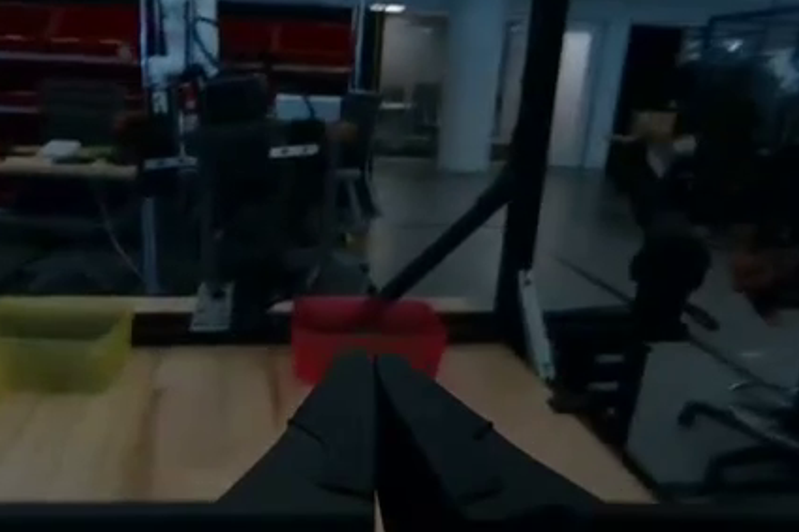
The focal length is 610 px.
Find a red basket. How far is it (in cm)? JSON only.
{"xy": [369, 318], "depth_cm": 80.8}
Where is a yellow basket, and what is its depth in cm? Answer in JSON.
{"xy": [44, 344], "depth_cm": 65.9}
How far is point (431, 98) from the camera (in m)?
4.590
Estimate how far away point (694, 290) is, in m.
0.877
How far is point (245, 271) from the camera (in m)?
0.807
